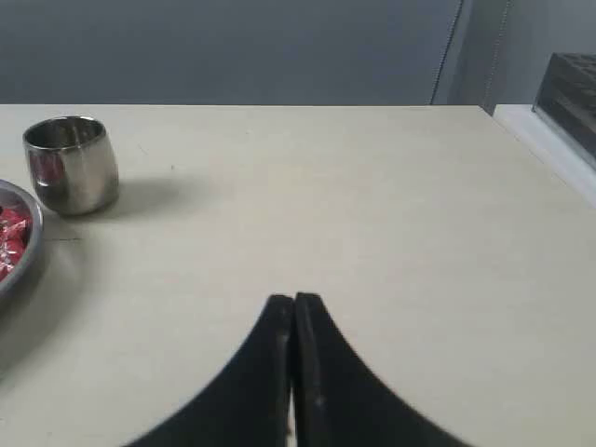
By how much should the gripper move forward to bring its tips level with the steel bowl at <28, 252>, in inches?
Approx. 7.8 in

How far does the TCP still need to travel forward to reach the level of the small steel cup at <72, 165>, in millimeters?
Approx. 286 mm

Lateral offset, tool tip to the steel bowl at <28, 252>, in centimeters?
Left by 18.9 cm

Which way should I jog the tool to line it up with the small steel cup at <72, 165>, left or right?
Left

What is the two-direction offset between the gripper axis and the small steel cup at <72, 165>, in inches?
Left by 7.5 in and down by 1.4 in

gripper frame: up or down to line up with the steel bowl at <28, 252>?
Down

